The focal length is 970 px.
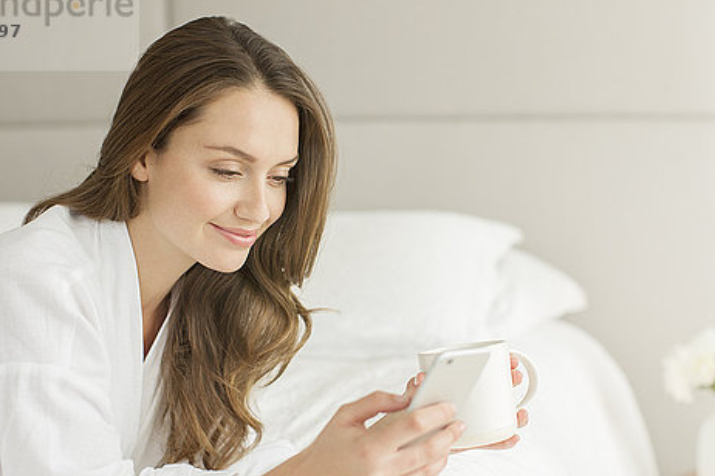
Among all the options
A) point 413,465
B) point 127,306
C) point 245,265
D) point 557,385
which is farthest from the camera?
point 557,385

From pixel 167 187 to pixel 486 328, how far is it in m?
0.96

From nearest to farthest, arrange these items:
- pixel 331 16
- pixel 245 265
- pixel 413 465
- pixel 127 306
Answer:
pixel 413 465, pixel 127 306, pixel 245 265, pixel 331 16

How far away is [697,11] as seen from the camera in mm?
2229

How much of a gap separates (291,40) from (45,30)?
1.90 ft

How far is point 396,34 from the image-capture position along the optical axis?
7.44 ft

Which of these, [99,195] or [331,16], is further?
[331,16]

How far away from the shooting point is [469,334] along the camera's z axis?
183 centimetres

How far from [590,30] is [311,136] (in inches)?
49.5

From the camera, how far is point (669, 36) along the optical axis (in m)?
2.24

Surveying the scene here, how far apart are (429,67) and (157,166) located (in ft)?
4.21

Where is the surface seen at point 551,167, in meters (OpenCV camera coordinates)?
(0.46, -0.16, 2.28)

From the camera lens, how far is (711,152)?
2.23 metres

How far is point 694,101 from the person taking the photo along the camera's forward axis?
2237 millimetres

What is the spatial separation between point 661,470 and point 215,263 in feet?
5.09

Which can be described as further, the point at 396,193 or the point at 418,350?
the point at 396,193

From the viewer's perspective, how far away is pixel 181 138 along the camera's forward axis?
42.4 inches

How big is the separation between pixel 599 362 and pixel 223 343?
42.2 inches

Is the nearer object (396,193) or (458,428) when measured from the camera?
(458,428)

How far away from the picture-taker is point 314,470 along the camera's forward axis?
33.4 inches

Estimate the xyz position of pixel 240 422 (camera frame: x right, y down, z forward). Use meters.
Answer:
(-0.15, 0.23, 1.21)

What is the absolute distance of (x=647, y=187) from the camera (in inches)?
88.5

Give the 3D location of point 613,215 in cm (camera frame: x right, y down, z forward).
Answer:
(60, -5, 226)
